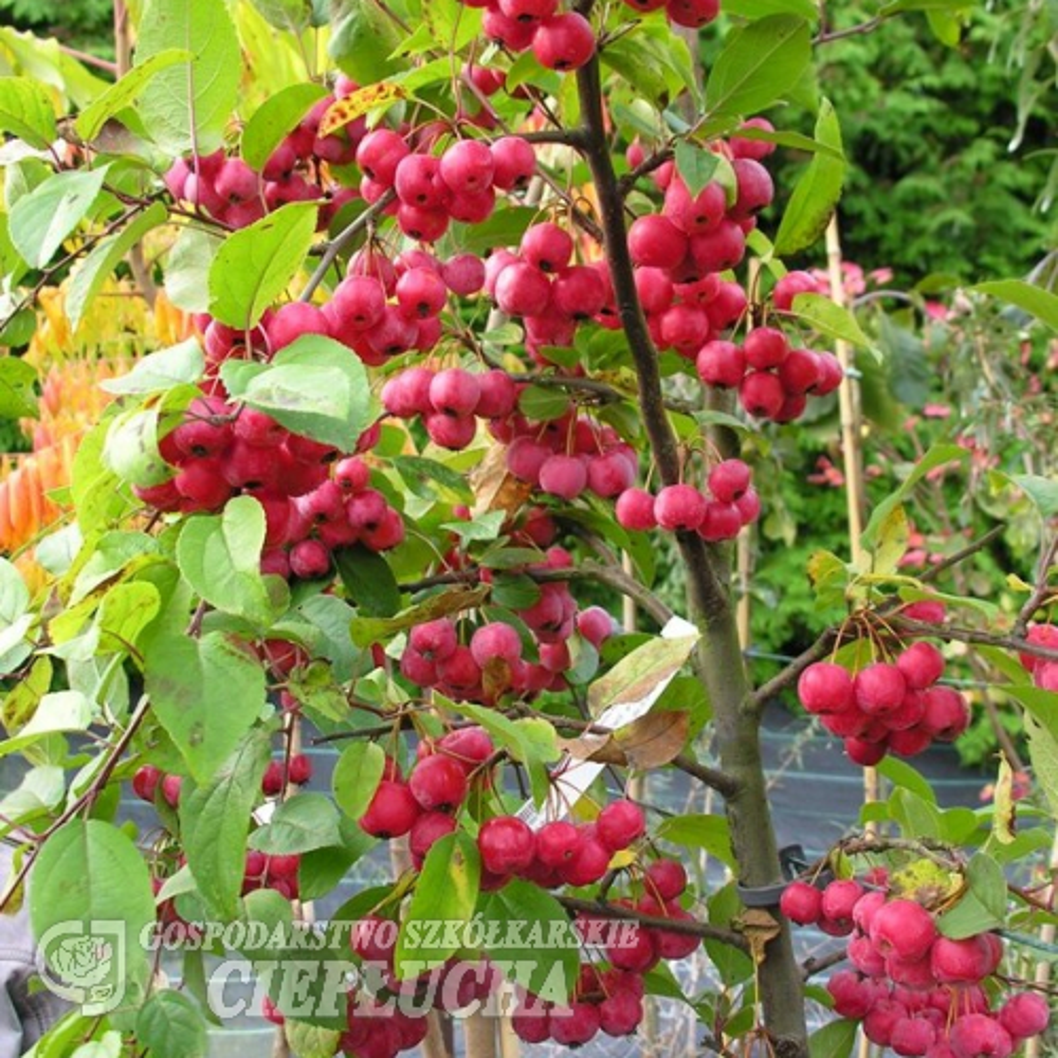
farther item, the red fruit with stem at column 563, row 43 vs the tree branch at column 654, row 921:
the tree branch
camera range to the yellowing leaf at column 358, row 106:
72.4 cm
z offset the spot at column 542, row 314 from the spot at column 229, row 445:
17.8 cm
